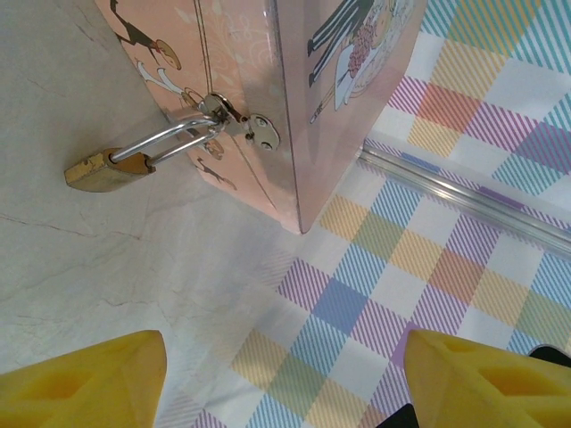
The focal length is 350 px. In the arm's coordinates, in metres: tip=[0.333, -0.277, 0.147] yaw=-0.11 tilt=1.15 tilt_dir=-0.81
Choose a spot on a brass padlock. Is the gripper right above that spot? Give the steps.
Brass padlock: at (99, 170)
Spot straight below the gripper: left of the image
Gap right in the image ≈ 0.025 m
Gap up in the image ≈ -0.021 m
Image right, in the arm's axes = (cos(yaw), sin(yaw)) = (cos(-0.11), sin(-0.11)) = (0.994, -0.110)
Image up, in the arm's axes = (-sin(yaw), cos(yaw)) = (0.110, 0.994)
Move = gap right × image right + gap up × image up = 0.025 × (0.994, -0.110) + (-0.021) × (0.110, 0.994) = (0.023, -0.024) m
Target = tip + move = (0.333, -0.277) + (0.023, -0.024) = (0.356, -0.301) m
Length of the move = √(0.023² + (-0.024)²) = 0.033 m
Lined up (within 0.02 m)? 0.033 ≥ 0.02, so no
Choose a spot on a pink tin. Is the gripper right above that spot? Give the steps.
Pink tin: at (339, 99)
Spot straight below the gripper: left of the image
Gap right in the image ≈ 0.117 m
Gap up in the image ≈ -0.026 m
Image right, in the arm's axes = (cos(yaw), sin(yaw)) = (cos(-0.11), sin(-0.11)) = (0.994, -0.110)
Image up, in the arm's axes = (-sin(yaw), cos(yaw)) = (0.110, 0.994)
Move = gap right × image right + gap up × image up = 0.117 × (0.994, -0.110) + (-0.026) × (0.110, 0.994) = (0.113, -0.039) m
Target = tip + move = (0.333, -0.277) + (0.113, -0.039) = (0.446, -0.316) m
Length of the move = √(0.113² + (-0.039)²) = 0.120 m
Lined up (within 0.02 m)? 0.120 ≥ 0.02, so no
